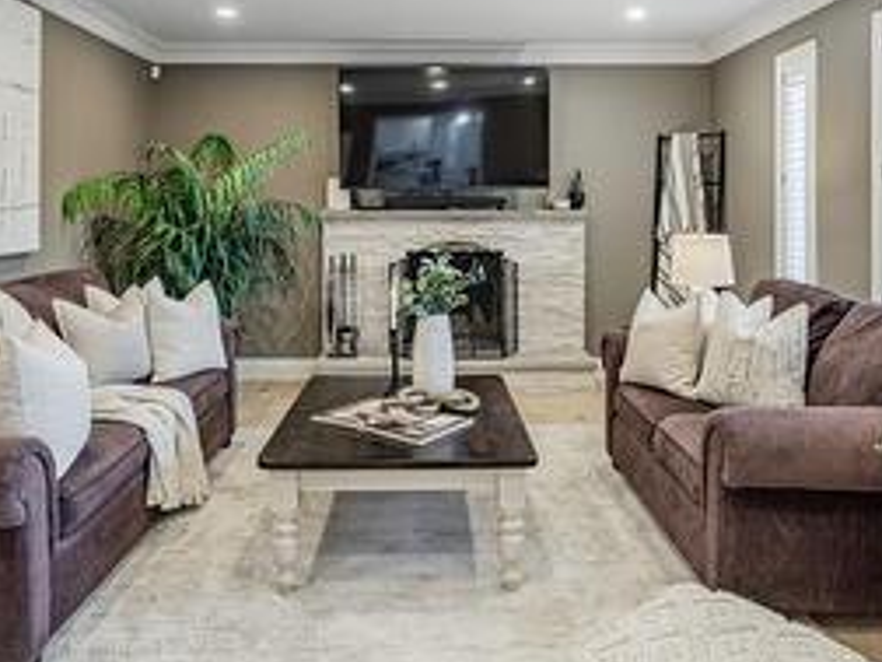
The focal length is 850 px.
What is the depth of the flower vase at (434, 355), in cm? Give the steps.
Edges: (434, 314), (434, 397)
Real size ≈ 36.6 cm
Size in pixels = 397 - 314 = 83 px
Distance = focal length × real size / size in pixels = 850 × 36.6 / 83 = 374.8 cm
